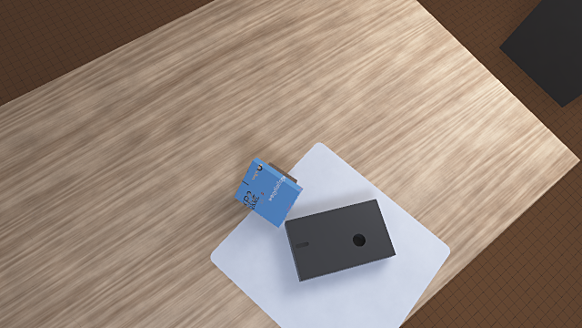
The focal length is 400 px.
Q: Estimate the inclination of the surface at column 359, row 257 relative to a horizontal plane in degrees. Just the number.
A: 0
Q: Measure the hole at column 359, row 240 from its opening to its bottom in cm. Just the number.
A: 2.2
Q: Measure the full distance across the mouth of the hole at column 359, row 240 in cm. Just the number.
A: 2.3
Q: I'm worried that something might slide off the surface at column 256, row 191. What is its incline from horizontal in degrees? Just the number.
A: 48
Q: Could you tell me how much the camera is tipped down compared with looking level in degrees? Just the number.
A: 68
